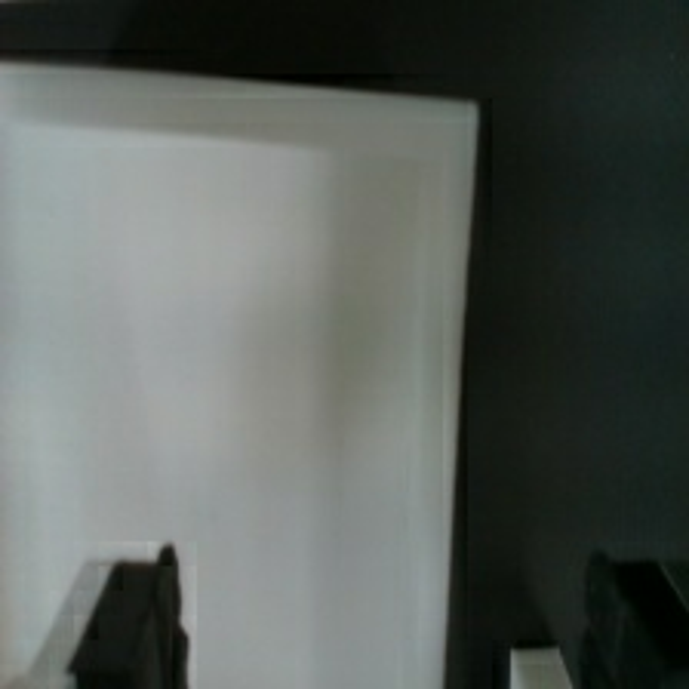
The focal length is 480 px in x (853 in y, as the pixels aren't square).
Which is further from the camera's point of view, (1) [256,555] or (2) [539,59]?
(1) [256,555]

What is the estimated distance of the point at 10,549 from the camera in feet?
0.701

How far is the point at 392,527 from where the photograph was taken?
210 millimetres

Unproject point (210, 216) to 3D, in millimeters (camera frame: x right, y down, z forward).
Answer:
(-55, -27, 193)

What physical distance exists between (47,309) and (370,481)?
0.138m

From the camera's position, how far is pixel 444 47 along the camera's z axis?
0.181 meters

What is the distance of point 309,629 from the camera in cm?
21.7

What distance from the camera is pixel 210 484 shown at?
0.208 metres

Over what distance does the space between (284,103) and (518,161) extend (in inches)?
3.56

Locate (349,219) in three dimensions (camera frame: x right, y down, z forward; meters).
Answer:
(0.000, -0.025, 0.180)

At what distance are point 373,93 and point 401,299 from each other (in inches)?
1.80

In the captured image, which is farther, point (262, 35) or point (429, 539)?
point (429, 539)

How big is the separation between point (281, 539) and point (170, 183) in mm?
95

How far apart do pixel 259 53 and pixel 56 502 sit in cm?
13.9

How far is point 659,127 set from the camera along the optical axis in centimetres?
18.4

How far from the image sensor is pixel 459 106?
184mm

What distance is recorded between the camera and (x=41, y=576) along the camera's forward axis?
0.707 feet

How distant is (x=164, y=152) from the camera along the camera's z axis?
0.189m

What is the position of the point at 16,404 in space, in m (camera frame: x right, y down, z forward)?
(-0.140, 0.015, 0.204)

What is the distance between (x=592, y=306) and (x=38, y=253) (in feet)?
0.726
